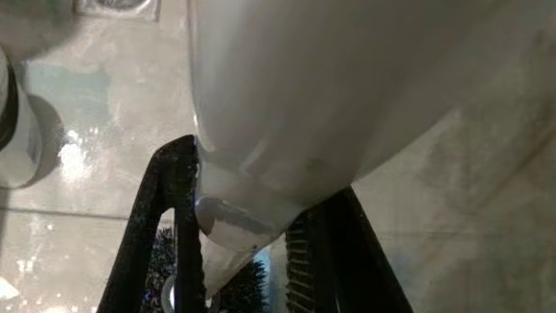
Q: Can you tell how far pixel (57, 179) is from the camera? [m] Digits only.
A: 0.645
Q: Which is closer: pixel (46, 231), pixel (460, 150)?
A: pixel (46, 231)
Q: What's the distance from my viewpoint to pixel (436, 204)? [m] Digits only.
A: 0.728
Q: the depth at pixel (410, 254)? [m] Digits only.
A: 0.705
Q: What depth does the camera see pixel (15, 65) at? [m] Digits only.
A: 0.668
